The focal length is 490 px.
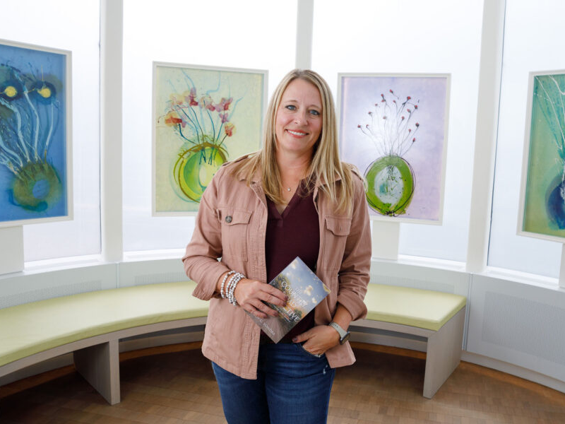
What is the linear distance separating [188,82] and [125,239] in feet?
4.80

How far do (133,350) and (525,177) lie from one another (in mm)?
3375

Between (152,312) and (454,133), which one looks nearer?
(152,312)

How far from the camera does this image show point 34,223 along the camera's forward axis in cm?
345

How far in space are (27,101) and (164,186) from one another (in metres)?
1.20

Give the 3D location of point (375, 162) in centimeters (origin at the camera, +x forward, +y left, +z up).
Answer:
(423, -79, 43)

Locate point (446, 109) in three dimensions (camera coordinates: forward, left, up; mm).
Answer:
(4052, -1341, 835)

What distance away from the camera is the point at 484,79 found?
4034 mm

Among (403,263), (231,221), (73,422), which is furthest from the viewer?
(403,263)

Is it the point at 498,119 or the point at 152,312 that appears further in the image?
the point at 498,119

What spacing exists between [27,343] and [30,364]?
119 mm

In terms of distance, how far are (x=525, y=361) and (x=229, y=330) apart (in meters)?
3.08

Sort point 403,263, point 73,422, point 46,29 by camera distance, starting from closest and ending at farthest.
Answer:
point 73,422
point 46,29
point 403,263

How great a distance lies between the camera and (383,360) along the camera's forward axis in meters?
4.10

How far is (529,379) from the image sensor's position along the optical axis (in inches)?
150

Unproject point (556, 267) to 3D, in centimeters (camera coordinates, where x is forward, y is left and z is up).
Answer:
(391, -215, -43)

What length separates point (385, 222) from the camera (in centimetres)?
437

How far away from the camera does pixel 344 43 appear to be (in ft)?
14.5

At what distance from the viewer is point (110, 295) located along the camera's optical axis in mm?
3669

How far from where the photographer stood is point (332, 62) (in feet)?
14.7

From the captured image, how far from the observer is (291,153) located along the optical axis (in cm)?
161

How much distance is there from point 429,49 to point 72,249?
136 inches
